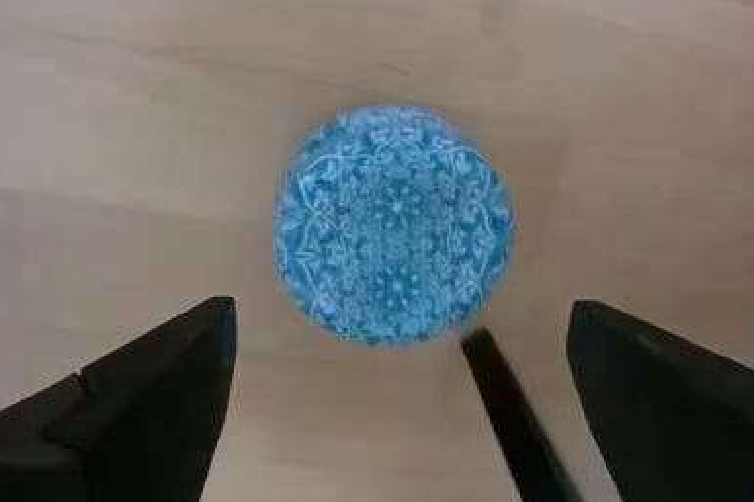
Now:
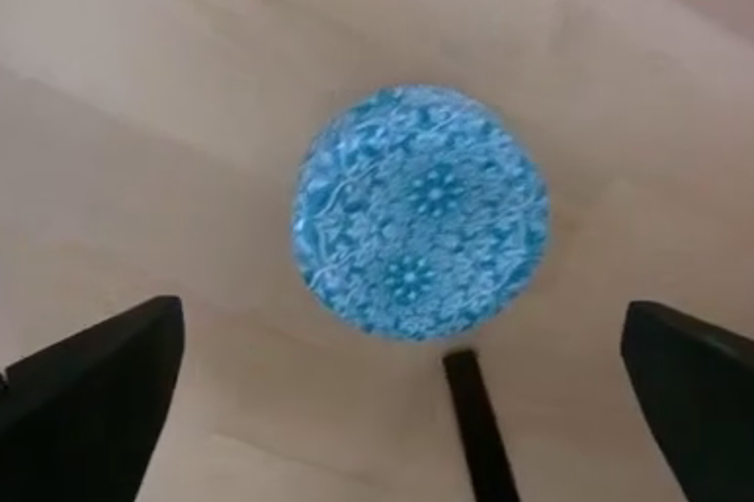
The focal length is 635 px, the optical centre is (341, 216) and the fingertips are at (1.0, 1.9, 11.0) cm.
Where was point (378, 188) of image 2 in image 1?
[344, 215]
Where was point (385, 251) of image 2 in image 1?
[367, 268]
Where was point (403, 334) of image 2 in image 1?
[406, 338]
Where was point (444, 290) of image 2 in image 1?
[432, 289]
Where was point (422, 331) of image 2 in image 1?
[424, 330]
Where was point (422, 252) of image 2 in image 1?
[402, 261]
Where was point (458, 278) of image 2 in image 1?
[441, 275]
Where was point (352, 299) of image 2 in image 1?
[350, 320]
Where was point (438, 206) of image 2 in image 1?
[403, 217]
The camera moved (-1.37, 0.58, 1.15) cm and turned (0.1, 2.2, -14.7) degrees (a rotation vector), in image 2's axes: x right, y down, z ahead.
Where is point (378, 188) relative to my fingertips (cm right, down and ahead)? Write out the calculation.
Same point in image 1: (344, 215)
Lens distortion: small
Without the rotation = (344, 215) rotated by (-0.1, -2.2, 14.7) degrees = (320, 214)
Shift in x = 320 - 378 = -58 px
Pixels from centre = 320 - 341 = -21 px
Depth = (focal length · move right - pixels from centre · move ahead) / shift = (635 · (-1.37) - (-21) · 1.15) / (-58) = (-869.95 - (-24.15)) / (-58) = -845.8 / (-58) = 14.6 cm
Right of the camera = (x - centre x) · depth / focal length = (378 - 341) · 14.6 / 635 = 0.9 cm
Down from the camera = (y - centre y) · depth / focal length = (188 - 216) · 14.6 / 635 = -0.6 cm
Offset = (right, down, depth) - fingertips = (0.9, -0.6, 14.6) - (1.0, 1.9, 11.0) = (-0.1, -2.5, 3.6) cm
Between the fingers? no
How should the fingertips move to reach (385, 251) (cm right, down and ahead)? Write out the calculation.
Same point in image 1: (367, 268)
Lens distortion: small
Without the rotation = (367, 268) rotated by (-0.1, -2.2, 14.7) degrees = (329, 271)
Shift in x = 329 - 385 = -56 px
Pixels from centre = 329 - 341 = -12 px
Depth = (focal length · move right - pixels from centre · move ahead) / shift = (635 · (-1.37) - (-12) · 1.15) / (-56) = (-869.95 - (-13.8)) / (-56) = -856.15 / (-56) = 15.3 cm
Right of the camera = (x - centre x) · depth / focal length = (385 - 341) · 15.3 / 635 = 1.1 cm
Down from the camera = (y - centre y) · depth / focal length = (251 - 216) · 15.3 / 635 = 0.8 cm
Offset = (right, down, depth) - fingertips = (1.1, 0.8, 15.3) - (1.0, 1.9, 11.0) = (0.1, -1.1, 4.3) cm
Between the fingers? no
